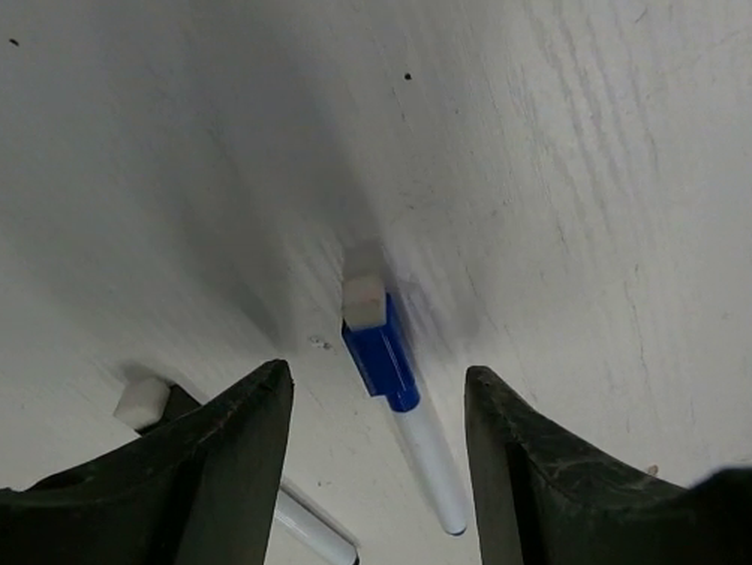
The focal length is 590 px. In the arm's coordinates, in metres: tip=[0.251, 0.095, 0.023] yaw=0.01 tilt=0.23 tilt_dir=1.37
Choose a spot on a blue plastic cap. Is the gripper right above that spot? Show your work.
Blue plastic cap: pixel (379, 351)
Spot straight below the gripper: (375, 377)
Offset right in the image: about 0.001 m
Offset up in the image: about 0.011 m
Image right, in the arm's axes = (cos(yaw), sin(yaw)) = (cos(0.01), sin(0.01)) = (1.000, 0.010)
Image up, in the arm's axes = (-sin(yaw), cos(yaw)) = (-0.010, 1.000)
Move = offset right * image right + offset up * image up = 0.001 * (1.000, 0.010) + 0.011 * (-0.010, 1.000) = (0.001, 0.011) m
Goal = tip + move = (0.251, 0.095) + (0.001, 0.011) = (0.252, 0.106) m
Distance to move = sqrt(0.001^2 + 0.011^2) = 0.011 m
Lined up (within 0.02 m)? 0.011 < 0.02, so yes
